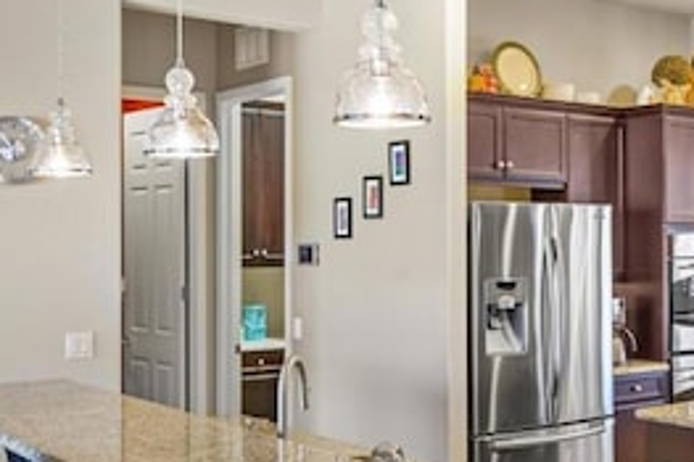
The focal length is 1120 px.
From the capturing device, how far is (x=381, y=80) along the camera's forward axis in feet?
8.08

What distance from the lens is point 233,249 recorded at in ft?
21.1

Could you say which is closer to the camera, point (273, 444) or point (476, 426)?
point (273, 444)

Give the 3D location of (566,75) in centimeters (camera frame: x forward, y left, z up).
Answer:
(615, -122, 87)

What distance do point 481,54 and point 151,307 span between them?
2.48m

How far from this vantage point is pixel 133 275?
7020mm

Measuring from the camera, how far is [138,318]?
693 centimetres

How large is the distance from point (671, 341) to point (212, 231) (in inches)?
104

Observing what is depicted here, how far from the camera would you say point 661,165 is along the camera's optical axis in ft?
18.7

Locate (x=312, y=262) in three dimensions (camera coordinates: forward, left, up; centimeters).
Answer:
(581, 16, -16)

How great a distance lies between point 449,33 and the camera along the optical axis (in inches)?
193

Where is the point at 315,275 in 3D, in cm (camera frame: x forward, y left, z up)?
(579, 15, -23)

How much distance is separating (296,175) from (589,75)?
5.80 ft

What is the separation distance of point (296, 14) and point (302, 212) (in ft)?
3.32

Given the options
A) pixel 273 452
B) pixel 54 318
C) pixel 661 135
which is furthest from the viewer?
pixel 661 135

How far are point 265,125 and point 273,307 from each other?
3.83ft

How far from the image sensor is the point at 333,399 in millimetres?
5663

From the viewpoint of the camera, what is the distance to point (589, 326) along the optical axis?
521 cm

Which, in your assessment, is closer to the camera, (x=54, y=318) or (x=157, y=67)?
(x=54, y=318)

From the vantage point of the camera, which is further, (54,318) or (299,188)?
(299,188)

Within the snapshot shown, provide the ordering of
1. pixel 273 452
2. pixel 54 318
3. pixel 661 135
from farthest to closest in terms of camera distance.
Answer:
pixel 661 135, pixel 54 318, pixel 273 452

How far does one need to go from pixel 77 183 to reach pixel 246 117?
2.15 m

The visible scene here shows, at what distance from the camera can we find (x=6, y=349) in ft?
15.6
